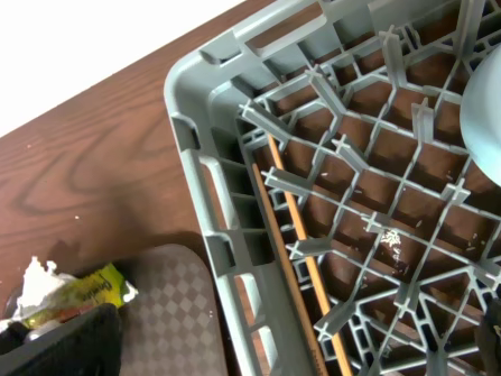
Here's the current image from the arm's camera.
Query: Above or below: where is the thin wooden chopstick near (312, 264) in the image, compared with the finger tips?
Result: In the image, the thin wooden chopstick near (312, 264) is above the finger tips.
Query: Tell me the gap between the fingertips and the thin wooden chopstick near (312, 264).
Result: About 21.0 cm from the thin wooden chopstick near (312, 264).
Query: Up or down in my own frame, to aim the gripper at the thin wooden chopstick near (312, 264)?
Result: For pointing at the thin wooden chopstick near (312, 264), the required vertical shift in the gripper's own frame is down.
